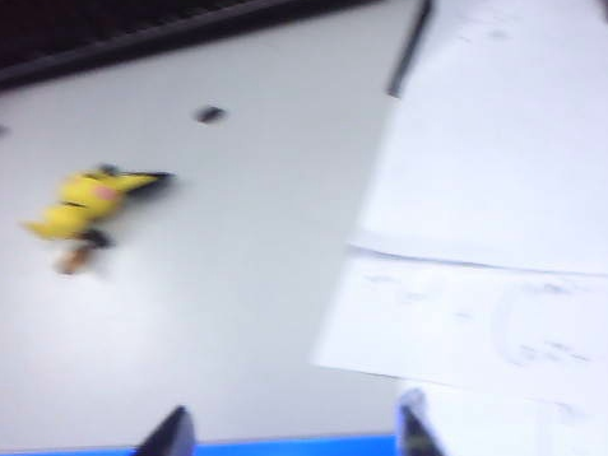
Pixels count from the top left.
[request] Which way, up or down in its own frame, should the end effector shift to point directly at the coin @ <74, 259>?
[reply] down
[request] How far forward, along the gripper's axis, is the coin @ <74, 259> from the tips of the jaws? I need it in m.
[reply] roughly 0.192 m
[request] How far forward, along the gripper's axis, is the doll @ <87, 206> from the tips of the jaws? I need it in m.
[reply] roughly 0.212 m
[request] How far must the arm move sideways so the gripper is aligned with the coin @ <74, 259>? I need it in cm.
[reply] 14.8 cm left
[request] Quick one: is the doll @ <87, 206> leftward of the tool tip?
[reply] yes
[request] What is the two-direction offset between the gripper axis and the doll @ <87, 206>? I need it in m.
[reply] 0.144 m left; 0.101 m down
